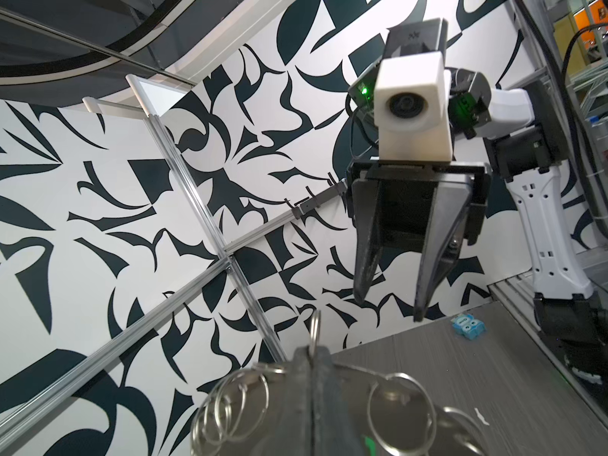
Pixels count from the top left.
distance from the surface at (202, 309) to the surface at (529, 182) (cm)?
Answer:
Around 81.9 cm, point to point.
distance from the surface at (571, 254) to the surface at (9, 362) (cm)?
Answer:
Around 89.6 cm, point to point.
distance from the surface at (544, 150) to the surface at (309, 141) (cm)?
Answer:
Around 53.6 cm, point to point.
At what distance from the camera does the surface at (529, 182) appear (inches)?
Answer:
Around 16.0 in.
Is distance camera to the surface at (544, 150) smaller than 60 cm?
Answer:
Yes
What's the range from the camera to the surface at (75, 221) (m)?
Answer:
0.560 m, roughly.
